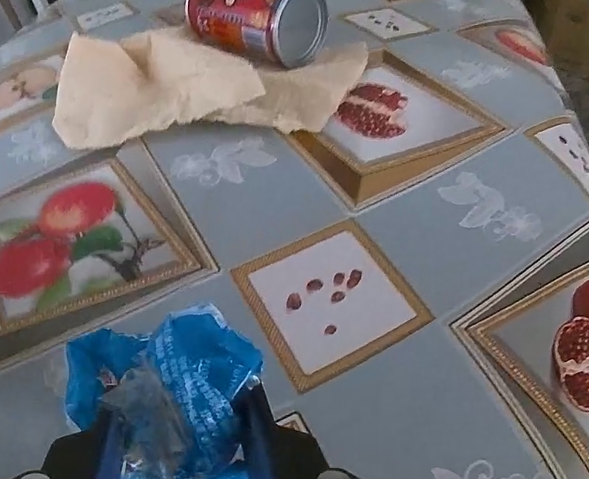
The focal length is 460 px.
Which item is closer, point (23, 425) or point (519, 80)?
point (23, 425)

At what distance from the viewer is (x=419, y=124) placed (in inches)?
10.93

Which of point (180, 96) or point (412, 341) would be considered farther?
point (180, 96)

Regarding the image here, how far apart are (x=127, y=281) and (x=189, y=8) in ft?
0.744

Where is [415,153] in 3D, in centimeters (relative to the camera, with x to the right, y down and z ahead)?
(7.2, -5.0, 25.9)

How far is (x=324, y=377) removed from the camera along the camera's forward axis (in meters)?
0.175

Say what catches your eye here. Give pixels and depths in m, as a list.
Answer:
- paper (185, 92): 0.273 m
- wrapper (163, 391): 0.104 m

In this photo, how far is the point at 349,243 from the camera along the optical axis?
218 mm

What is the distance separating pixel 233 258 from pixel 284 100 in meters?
0.125

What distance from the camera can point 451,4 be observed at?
1.352ft

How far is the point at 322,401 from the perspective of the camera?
16.9 cm

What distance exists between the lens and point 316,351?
183mm

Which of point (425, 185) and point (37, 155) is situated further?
point (37, 155)

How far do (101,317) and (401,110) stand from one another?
221mm

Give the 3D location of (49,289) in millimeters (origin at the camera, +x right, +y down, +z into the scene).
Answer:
(-122, 24, 204)

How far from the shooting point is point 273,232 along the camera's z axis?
0.223 meters

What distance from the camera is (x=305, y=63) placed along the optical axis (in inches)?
12.58

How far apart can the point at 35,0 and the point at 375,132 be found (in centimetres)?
131.6
